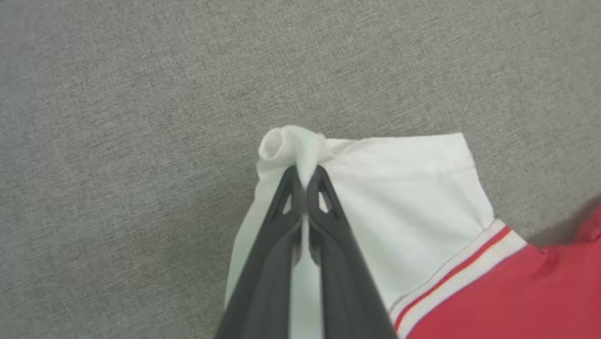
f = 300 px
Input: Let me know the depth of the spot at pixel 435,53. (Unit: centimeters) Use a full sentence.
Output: Seen from the camera, the spot at pixel 435,53 lies at a depth of 16 cm.
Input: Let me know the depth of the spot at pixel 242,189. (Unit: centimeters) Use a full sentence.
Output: Seen from the camera, the spot at pixel 242,189 lies at a depth of 14 cm.
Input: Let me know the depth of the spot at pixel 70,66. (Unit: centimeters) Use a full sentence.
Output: Seen from the camera, the spot at pixel 70,66 lies at a depth of 14 cm.
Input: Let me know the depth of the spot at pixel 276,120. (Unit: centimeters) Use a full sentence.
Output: Seen from the camera, the spot at pixel 276,120 lies at a depth of 15 cm.
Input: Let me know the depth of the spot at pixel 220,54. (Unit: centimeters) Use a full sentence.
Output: Seen from the camera, the spot at pixel 220,54 lies at a depth of 15 cm.
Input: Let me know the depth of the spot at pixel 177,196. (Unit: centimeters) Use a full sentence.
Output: Seen from the camera, the spot at pixel 177,196 lies at a depth of 14 cm.
